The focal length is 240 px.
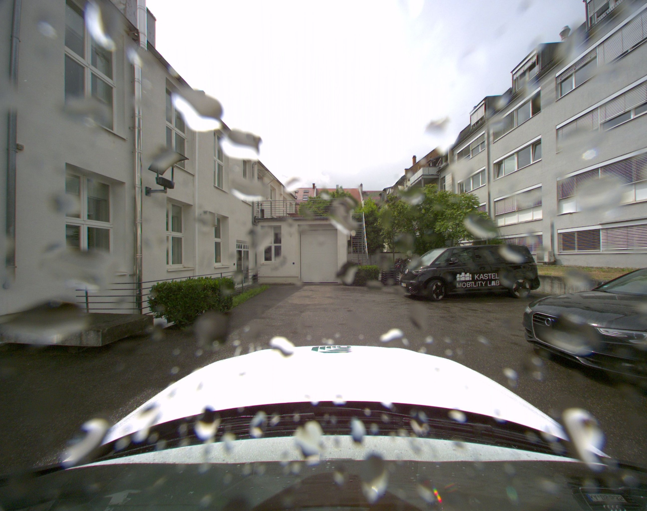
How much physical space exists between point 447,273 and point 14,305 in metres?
10.5

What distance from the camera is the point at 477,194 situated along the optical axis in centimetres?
2189

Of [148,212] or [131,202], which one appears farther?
[148,212]

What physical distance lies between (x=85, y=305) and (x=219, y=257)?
21.4 feet

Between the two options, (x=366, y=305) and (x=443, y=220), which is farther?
(x=443, y=220)

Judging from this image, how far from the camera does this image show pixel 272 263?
611 inches

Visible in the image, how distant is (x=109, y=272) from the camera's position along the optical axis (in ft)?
21.0

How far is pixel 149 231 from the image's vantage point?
7.26 m

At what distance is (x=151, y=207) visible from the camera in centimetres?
738

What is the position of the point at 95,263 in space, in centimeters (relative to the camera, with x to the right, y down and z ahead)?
(-642, 25, 667)

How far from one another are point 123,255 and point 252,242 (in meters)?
8.53

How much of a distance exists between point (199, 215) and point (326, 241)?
306 inches

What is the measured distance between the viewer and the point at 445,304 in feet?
24.8

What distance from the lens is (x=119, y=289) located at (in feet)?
19.7

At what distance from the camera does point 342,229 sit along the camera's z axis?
48.5 ft

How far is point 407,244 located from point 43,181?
83.2 ft

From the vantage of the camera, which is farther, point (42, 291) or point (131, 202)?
point (131, 202)

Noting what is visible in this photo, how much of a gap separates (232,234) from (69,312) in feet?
25.7

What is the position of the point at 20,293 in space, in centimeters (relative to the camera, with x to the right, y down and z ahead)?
(-561, 72, 442)

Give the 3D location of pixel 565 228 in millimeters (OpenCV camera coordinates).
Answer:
(13707, -1443, 13998)

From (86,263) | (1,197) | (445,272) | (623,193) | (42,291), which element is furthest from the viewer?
(623,193)

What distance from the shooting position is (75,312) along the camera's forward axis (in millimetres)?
4850

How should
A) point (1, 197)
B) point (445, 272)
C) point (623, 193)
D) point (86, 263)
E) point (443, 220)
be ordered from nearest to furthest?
point (1, 197) < point (86, 263) < point (445, 272) < point (623, 193) < point (443, 220)
